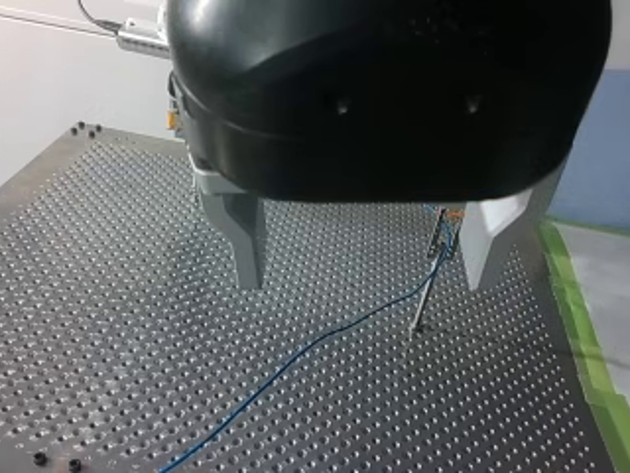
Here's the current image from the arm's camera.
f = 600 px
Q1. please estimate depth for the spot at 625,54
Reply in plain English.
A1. From the lens, the spot at 625,54 is about 1537 mm away.

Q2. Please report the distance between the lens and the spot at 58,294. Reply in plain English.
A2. The z-distance from the camera to the spot at 58,294 is 681 mm.

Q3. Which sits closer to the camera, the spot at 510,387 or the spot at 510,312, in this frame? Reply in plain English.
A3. Of the spot at 510,387 and the spot at 510,312, the one in front from the camera's view is the spot at 510,387.

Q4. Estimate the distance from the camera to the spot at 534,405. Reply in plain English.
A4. The spot at 534,405 has a depth from the camera of 652 mm.

